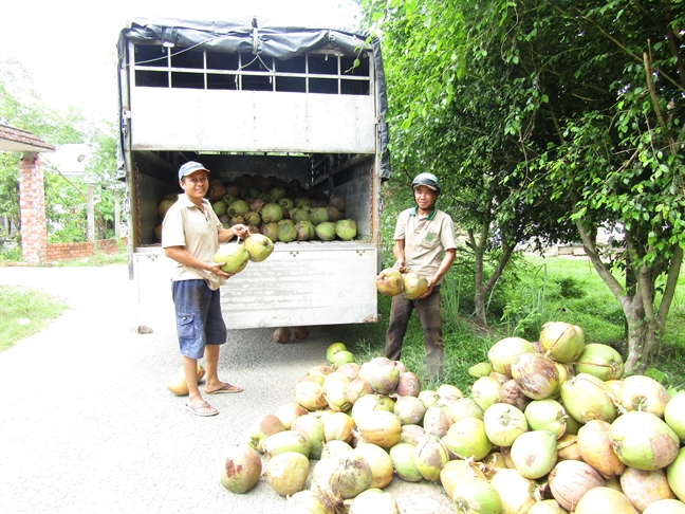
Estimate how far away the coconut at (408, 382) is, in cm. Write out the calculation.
Edges: (408, 371), (408, 396)
Physical size ~ 17.3 cm
Size in the image = 396 - 371 = 25 px
Focal length ~ 480 px
Distance from the camera = focal length * physical size / size in the image = 480 * 17.3 / 25 = 332.2 cm
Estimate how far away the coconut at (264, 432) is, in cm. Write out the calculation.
Edges: (249, 445), (278, 418)
Physical size ~ 25.6 cm
Size in the image = sqrt((278 - 249)**2 + (445 - 418)**2) = 40 px
Distance from the camera = focal length * physical size / size in the image = 480 * 25.6 / 40 = 307.2 cm
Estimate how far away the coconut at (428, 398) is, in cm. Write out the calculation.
Edges: (422, 390), (434, 404)
Physical size ~ 12.7 cm
Size in the image = sqrt((434 - 422)**2 + (404 - 390)**2) = 18 px
Distance from the camera = focal length * physical size / size in the image = 480 * 12.7 / 18 = 338.7 cm
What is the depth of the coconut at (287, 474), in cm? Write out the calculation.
Edges: (264, 472), (308, 472)
Physical size ~ 25.0 cm
Size in the image = 308 - 264 = 44 px
Distance from the camera = focal length * physical size / size in the image = 480 * 25.0 / 44 = 272.7 cm
